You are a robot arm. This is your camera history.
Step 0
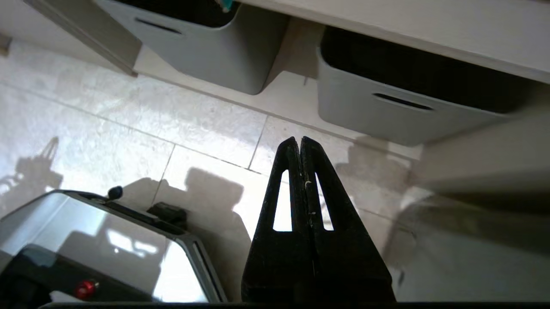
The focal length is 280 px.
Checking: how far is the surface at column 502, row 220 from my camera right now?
33.3cm.
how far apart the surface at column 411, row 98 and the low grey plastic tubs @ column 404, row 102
3.1cm.
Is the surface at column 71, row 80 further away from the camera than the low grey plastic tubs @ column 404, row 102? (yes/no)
Yes.
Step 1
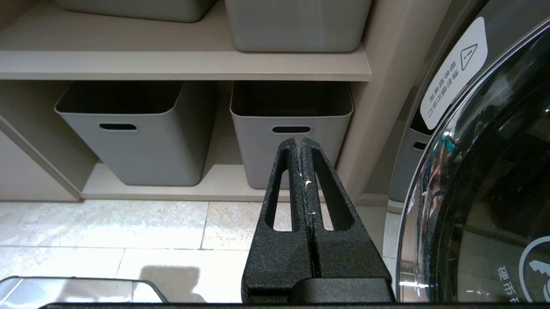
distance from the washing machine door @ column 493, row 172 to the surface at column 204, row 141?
74.2cm.
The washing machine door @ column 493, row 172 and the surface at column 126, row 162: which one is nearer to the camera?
The washing machine door @ column 493, row 172.
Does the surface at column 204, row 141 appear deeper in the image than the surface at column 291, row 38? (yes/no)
Yes.
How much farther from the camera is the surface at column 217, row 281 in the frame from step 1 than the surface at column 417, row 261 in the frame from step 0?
22.8cm.
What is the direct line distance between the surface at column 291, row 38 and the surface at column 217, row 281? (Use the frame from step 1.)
58.3cm.
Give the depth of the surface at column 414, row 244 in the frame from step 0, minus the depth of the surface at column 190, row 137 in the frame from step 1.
-21.4cm.
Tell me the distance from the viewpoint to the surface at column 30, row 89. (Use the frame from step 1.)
62.7cm.
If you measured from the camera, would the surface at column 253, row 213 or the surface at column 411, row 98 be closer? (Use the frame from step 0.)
The surface at column 411, row 98.
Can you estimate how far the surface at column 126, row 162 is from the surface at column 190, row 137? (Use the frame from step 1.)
18.0cm.
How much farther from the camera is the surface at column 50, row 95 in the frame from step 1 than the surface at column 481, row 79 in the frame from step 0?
28.3cm.
